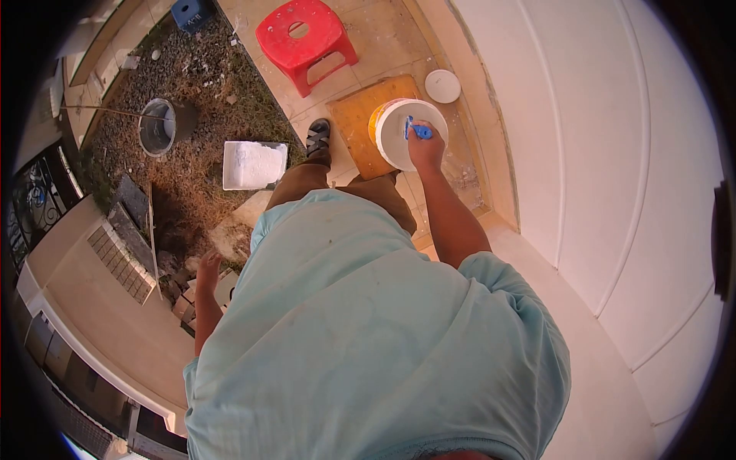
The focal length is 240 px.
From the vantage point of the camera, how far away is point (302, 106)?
962 mm

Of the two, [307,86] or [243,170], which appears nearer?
[307,86]

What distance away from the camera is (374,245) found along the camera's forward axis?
0.861 ft

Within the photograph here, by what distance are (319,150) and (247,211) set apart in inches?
23.87

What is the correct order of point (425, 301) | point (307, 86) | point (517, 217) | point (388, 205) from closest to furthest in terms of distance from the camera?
point (425, 301), point (388, 205), point (307, 86), point (517, 217)

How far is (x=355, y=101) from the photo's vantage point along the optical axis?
619 millimetres

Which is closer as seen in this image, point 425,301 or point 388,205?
point 425,301

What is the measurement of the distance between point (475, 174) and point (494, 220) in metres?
0.30

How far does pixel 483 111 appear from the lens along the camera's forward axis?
33.58 inches

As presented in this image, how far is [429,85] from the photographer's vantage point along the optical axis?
94.7 cm

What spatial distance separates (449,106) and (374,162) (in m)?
0.66

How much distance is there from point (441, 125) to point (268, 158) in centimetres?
96.3

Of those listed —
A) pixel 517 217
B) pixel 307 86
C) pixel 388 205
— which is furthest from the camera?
pixel 517 217

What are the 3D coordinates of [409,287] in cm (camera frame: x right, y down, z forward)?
(3.4, 4.1, 19.8)

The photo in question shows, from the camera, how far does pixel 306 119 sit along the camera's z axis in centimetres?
100.5

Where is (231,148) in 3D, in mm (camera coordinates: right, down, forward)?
(-751, -502, 1066)

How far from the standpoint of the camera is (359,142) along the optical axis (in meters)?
0.69

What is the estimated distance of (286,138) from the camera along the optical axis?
1.10 metres

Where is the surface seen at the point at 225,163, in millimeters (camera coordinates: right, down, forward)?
(-769, -411, 1054)

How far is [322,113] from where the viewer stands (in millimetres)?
997

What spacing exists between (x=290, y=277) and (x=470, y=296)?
168mm

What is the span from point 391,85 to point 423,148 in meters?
0.31
